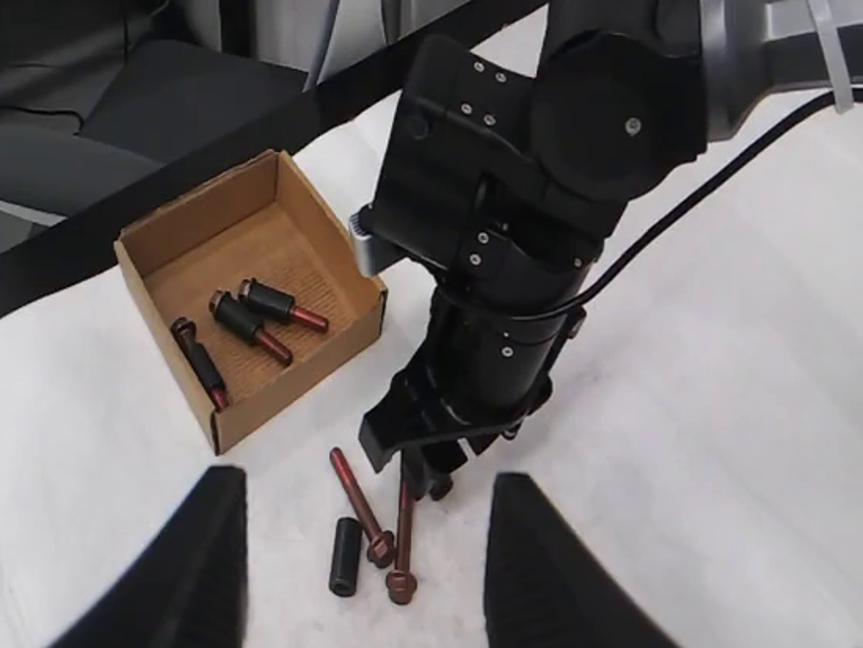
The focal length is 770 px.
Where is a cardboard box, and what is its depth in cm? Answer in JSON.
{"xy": [258, 222], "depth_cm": 60.9}
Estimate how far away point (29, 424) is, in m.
0.50
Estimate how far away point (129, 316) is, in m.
0.55
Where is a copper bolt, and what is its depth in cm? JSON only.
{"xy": [380, 538], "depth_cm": 44.3}
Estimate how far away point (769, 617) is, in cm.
43.0
